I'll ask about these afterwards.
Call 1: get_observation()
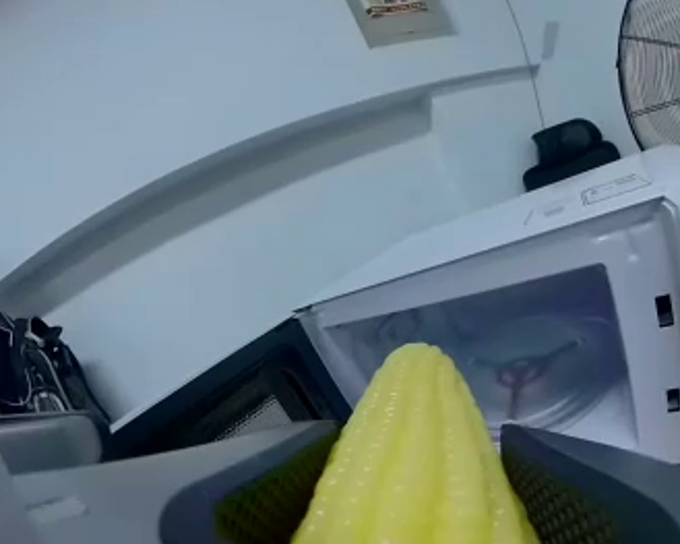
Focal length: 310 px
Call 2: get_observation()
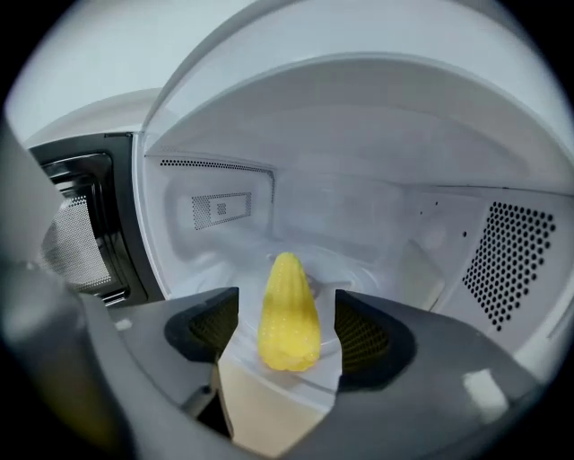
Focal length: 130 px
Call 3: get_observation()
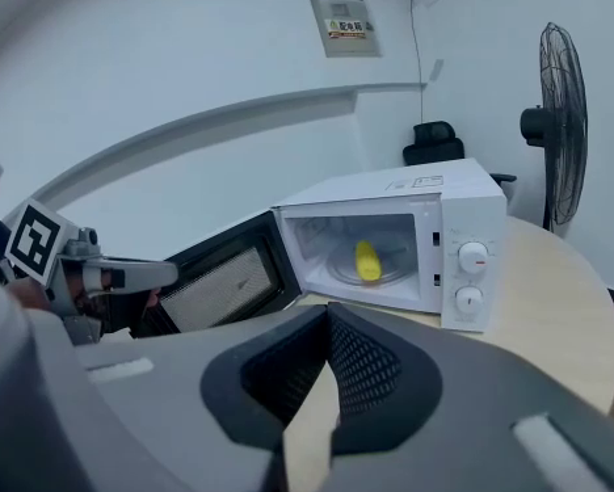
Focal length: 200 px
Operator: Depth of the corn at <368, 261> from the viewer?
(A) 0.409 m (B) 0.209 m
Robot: A
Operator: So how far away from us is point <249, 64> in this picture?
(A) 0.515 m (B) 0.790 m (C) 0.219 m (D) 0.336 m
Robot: B
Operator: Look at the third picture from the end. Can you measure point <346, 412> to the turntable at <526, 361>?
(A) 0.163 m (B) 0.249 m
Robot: B
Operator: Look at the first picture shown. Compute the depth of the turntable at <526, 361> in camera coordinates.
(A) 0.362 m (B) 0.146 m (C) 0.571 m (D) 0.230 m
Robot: A
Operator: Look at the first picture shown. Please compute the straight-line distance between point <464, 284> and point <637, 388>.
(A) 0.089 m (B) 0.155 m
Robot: B
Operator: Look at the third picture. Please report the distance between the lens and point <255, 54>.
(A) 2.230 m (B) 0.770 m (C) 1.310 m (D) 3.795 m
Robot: B
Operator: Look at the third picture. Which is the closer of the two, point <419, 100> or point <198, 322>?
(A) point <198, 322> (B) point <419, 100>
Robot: A
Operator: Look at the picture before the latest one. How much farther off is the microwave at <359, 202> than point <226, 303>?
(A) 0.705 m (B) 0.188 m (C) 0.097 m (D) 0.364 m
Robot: B
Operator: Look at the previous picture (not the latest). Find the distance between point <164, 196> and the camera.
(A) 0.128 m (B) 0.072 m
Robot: A
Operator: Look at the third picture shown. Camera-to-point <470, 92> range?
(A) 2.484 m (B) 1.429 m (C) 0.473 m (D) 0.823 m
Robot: D
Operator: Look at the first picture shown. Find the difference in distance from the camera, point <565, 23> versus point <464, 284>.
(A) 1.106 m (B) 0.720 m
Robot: B
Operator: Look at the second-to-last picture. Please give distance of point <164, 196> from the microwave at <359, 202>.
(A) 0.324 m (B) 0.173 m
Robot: A
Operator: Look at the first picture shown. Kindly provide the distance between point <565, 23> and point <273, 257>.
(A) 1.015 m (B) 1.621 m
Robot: B
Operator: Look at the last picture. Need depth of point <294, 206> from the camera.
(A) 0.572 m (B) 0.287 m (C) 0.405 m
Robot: C
